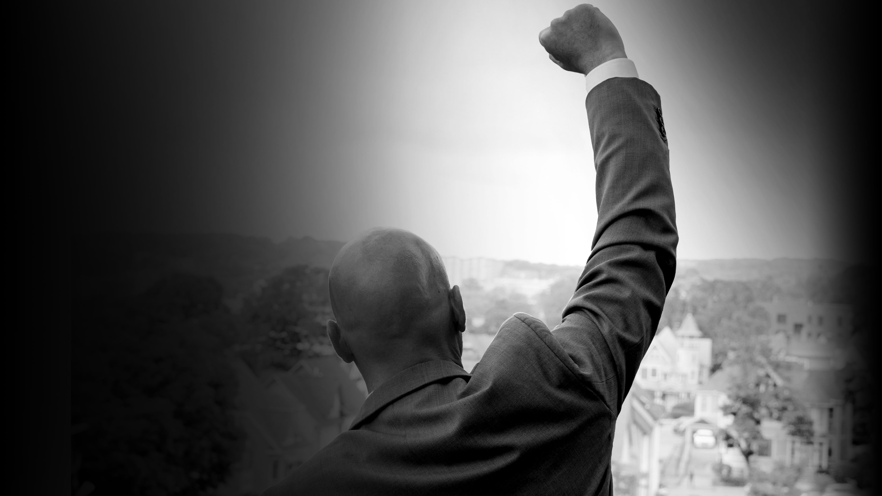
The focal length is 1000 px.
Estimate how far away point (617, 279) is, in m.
1.341
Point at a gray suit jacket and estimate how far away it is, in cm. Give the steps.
Position in the image: (533, 364)
Edge pixels: (420, 491), (667, 145)
Span in the image = sqrt((667 - 420)^2 + (491 - 145)^2) = 425 px
True span: about 56.5 cm
Depth = focal length * true span / span in the image = 1000 * 56.5 / 425 = 132.9 cm
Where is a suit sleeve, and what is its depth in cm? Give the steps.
Position in the image: (622, 242)
Edge pixels: (608, 406), (638, 80)
Span in the image = sqrt((638 - 608)^2 + (406 - 80)^2) = 327 px
True span: about 44.4 cm
Depth = focal length * true span / span in the image = 1000 * 44.4 / 327 = 135.8 cm
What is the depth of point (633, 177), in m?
1.361
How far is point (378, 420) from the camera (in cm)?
134.4
